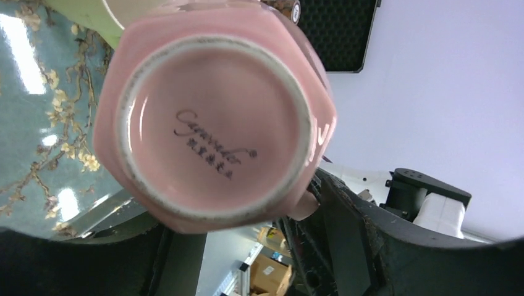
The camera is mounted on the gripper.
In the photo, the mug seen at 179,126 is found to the left of the gripper.
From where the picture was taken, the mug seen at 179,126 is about 7 cm away.
